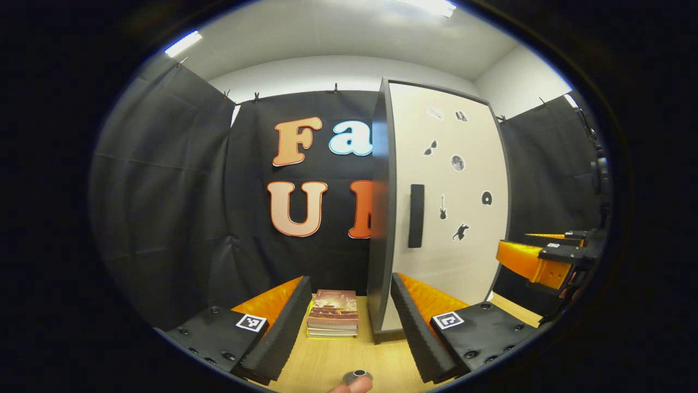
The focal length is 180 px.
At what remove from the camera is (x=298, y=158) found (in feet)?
2.90

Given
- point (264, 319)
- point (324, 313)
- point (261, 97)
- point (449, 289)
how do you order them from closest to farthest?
point (264, 319) < point (449, 289) < point (324, 313) < point (261, 97)

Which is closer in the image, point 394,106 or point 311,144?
point 394,106

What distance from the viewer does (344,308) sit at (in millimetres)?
524

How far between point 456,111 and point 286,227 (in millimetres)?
912

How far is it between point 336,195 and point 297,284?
2.373 ft

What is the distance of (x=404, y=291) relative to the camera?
0.11 m

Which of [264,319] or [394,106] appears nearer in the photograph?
[264,319]

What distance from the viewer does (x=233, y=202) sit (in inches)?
32.43

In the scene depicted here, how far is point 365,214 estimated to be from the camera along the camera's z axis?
816mm

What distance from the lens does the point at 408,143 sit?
36.4 centimetres

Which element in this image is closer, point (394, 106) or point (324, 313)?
point (394, 106)

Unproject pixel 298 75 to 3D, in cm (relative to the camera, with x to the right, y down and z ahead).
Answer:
(-37.2, -104.2, 95.3)

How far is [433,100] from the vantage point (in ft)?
1.21

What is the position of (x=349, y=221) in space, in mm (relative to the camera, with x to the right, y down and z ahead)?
(9, 126, 825)

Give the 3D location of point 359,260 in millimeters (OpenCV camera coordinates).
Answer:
(55, 344, 805)

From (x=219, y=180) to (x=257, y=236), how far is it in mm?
419

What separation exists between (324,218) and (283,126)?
65.7cm

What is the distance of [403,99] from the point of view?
0.37 metres

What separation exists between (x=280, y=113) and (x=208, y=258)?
1037 millimetres

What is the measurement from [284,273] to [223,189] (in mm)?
640

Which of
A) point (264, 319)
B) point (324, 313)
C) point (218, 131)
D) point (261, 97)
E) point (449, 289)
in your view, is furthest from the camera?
point (261, 97)

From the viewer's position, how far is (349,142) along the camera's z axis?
2.902 feet
